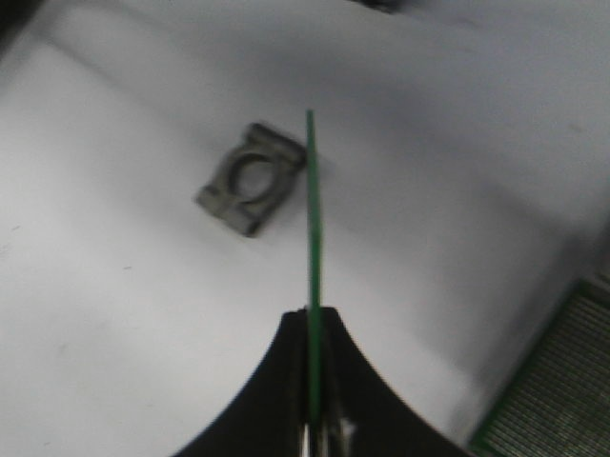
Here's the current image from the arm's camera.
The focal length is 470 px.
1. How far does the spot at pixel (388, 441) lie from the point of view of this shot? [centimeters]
6.4
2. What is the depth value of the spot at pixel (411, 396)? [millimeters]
203
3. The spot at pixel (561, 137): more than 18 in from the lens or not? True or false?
False.
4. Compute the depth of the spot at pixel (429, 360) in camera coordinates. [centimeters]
20.4
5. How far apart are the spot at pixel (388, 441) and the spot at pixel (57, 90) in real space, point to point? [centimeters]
32.8
